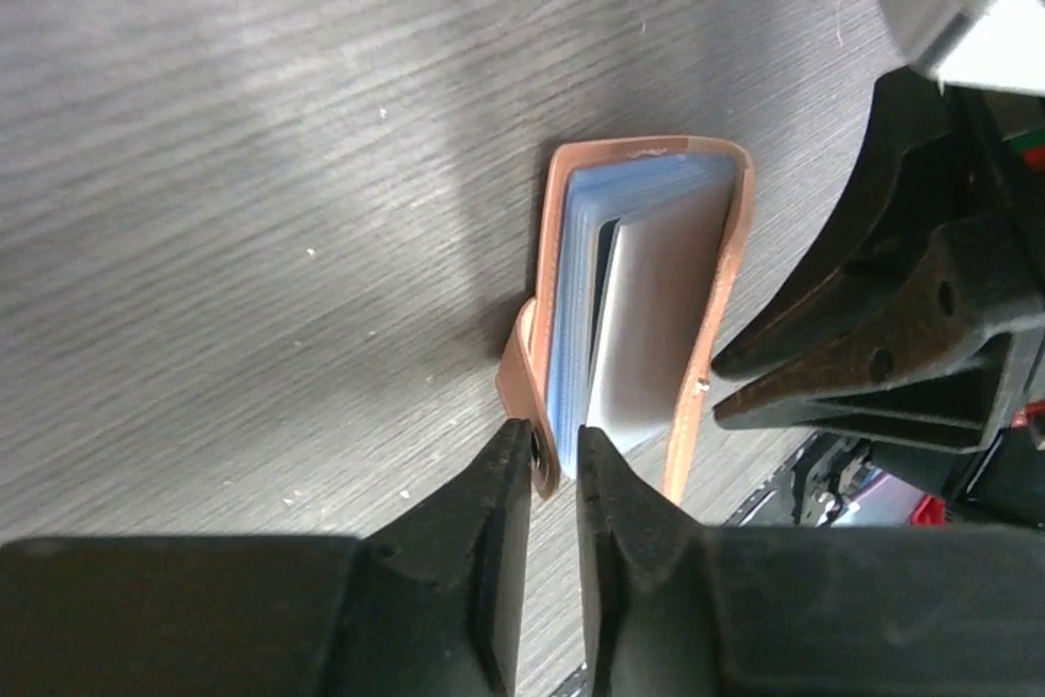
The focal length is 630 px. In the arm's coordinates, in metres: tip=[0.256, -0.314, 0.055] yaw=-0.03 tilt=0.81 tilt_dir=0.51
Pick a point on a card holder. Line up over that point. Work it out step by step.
Card holder: at (643, 289)
Where the gripper would land: (459, 369)
Gap right in the picture: about 0.059 m
Gap up in the picture: about 0.012 m
Picture right, in the arm's axes = (cos(yaw), sin(yaw)) = (cos(-0.03), sin(-0.03)) = (1.000, -0.030)
Picture up, in the arm's axes = (-sin(yaw), cos(yaw)) = (0.030, 1.000)
Move = gap right * picture right + gap up * picture up = 0.059 * (1.000, -0.030) + 0.012 * (0.030, 1.000) = (0.059, 0.010) m
New position = tip + move = (0.256, -0.314) + (0.059, 0.010) = (0.315, -0.304) m
Distance to move = sqrt(0.059^2 + 0.010^2) = 0.060 m
Lined up before the move (within 0.02 m)? 0.060 >= 0.02, so no
